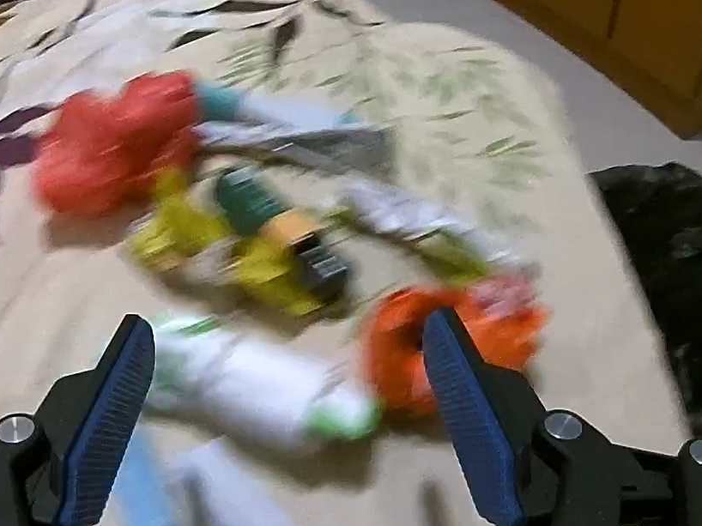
Because of the red plastic bag near x=100, y=155, which side of the frame is the safe lane, right or left?
=> right
Suppose a robot must pull the red plastic bag near x=100, y=155, not push it, so it lines up with the image centre. Which side of the red plastic bag near x=100, y=155 should the gripper hold, right or left?
=> right
